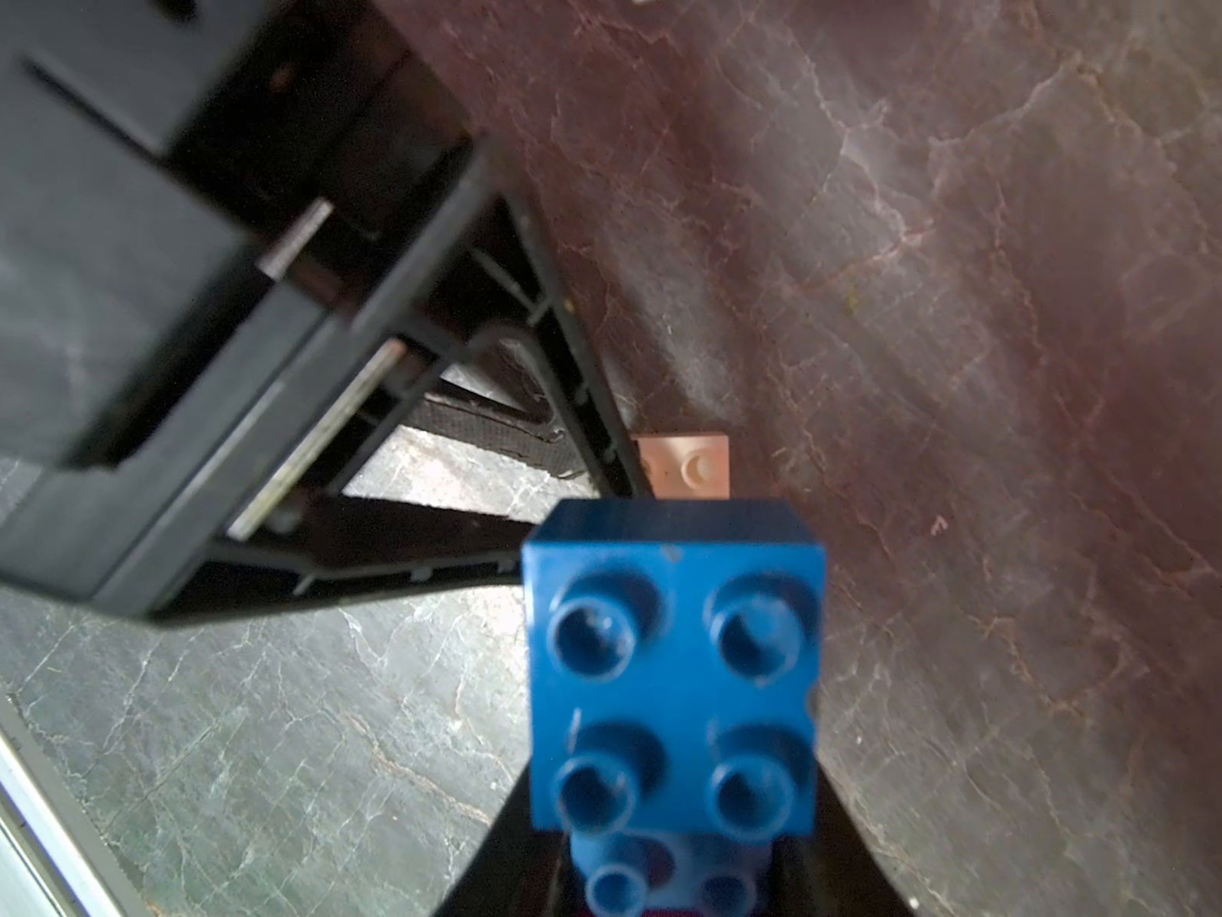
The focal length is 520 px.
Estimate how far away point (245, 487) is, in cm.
5.6
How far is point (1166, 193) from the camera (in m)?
0.143
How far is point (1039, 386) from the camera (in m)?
0.148
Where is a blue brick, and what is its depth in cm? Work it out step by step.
Location: (675, 594)
Edges: (531, 670), (818, 672)
Span in pixels = √((818 - 531)² + (672 - 670)²) = 287 px
True span ≈ 3.2 cm
Distance = focal length · true span / span in pixels = 520 · 3.2 / 287 = 5.8 cm
